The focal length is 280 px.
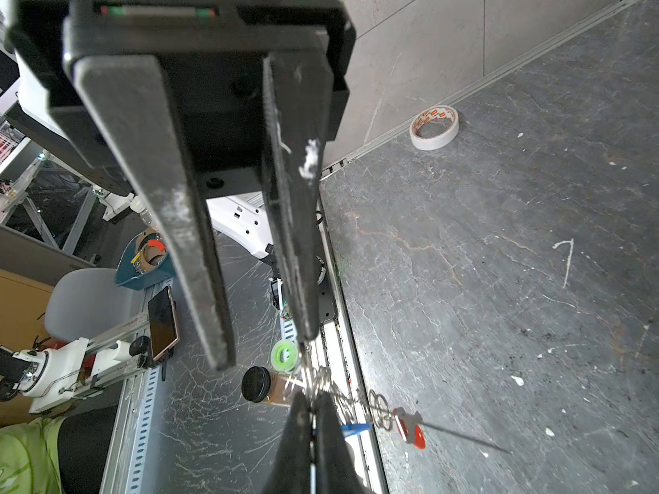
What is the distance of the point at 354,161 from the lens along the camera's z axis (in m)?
0.652

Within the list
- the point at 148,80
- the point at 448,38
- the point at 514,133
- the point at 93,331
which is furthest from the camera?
the point at 93,331

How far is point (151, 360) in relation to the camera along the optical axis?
0.609 metres

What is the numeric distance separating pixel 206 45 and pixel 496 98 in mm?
642

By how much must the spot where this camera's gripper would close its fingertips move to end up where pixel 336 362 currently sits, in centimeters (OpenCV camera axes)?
(1.6, 12.6, 36.1)

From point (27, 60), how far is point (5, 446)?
3.300 feet

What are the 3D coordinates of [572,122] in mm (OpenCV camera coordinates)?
(392, -190, 472)

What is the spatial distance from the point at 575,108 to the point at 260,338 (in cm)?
66.3

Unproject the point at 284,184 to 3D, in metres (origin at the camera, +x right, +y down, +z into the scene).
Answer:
(-0.013, -0.017, 0.080)

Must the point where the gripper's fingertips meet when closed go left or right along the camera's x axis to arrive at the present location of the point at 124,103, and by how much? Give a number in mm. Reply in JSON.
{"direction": "left", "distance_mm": 44}

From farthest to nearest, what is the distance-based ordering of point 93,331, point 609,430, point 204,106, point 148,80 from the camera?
point 93,331, point 609,430, point 204,106, point 148,80

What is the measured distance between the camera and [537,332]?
1.201 ft

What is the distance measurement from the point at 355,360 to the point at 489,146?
1.398 feet

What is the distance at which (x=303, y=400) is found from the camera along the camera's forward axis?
0.086 metres

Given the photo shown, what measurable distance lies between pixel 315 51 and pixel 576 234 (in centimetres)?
46.2

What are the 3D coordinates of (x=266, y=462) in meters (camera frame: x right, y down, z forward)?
(-0.098, 0.314, 0.425)

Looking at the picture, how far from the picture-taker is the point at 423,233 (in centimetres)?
49.5

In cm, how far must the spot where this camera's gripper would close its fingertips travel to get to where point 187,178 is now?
7.8

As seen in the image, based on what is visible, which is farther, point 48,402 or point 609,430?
point 48,402

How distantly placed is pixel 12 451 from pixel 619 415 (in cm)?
112.8

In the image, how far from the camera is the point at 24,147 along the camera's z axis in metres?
0.636

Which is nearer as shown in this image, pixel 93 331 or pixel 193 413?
pixel 193 413

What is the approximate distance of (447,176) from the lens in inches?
20.69

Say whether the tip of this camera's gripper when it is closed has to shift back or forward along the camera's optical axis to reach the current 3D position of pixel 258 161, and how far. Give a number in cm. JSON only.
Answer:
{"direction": "forward", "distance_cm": 2.9}

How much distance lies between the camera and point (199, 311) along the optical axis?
7.1 cm

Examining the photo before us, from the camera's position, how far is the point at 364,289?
19.41 inches

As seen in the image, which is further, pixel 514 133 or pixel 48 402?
pixel 48 402
